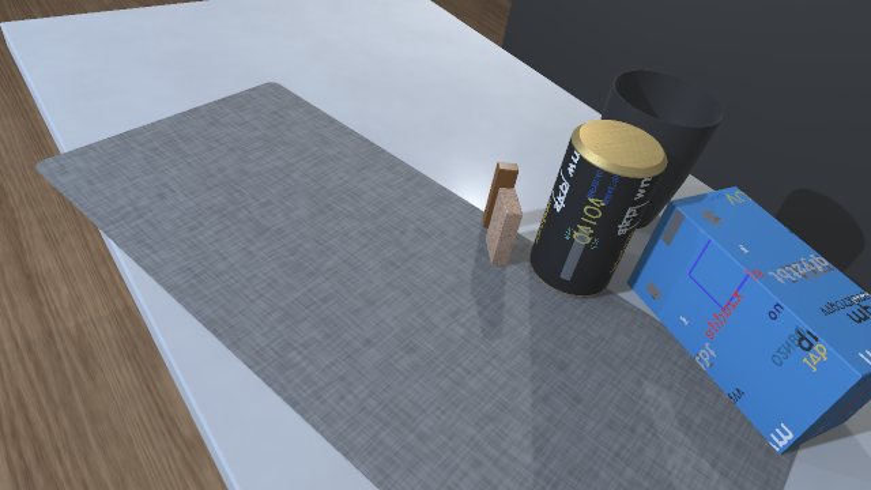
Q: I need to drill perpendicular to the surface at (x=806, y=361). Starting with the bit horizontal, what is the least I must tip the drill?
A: around 0 deg
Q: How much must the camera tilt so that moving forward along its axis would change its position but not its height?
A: around 42 deg
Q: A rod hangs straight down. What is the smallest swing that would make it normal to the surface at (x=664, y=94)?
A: around 88 deg
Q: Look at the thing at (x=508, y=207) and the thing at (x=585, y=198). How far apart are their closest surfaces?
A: around 1.9 cm
